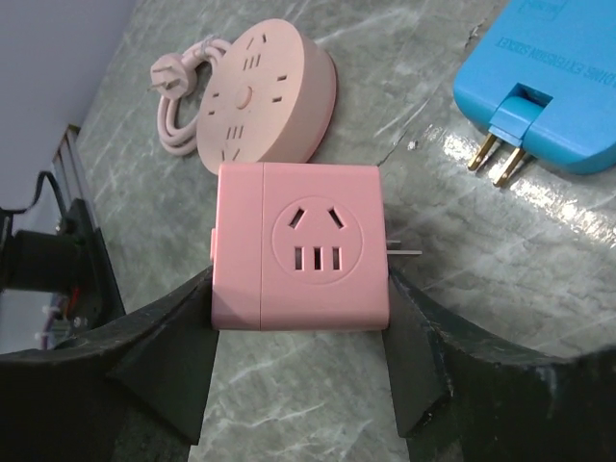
To get to the plug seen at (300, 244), what vertical direction in the photo does the round pink socket hub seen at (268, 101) need to move in?

Down.

Is the plug less than 10 cm in width?

Yes.

to bring the round pink socket hub to the plug, closer to camera or farther from camera?

Closer.

